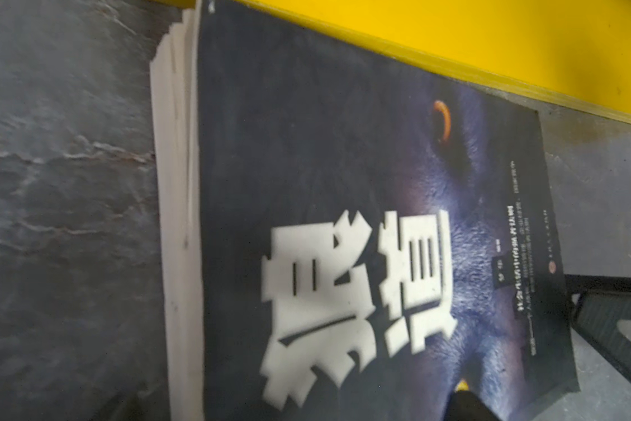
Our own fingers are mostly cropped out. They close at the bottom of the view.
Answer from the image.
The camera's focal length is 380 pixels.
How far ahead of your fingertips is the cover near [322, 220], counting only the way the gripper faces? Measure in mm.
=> 35
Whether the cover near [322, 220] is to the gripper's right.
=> yes
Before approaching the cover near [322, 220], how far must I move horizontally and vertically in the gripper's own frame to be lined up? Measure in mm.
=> right by 12, up by 34
